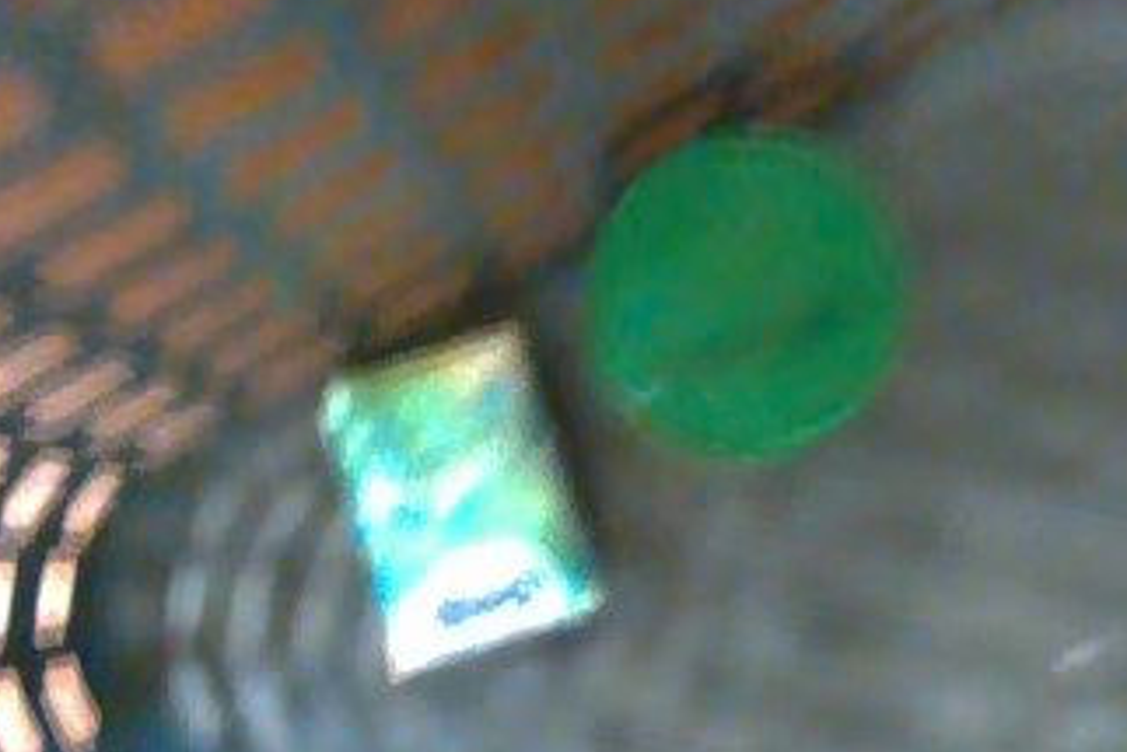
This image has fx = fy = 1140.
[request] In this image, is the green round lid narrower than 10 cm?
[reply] yes
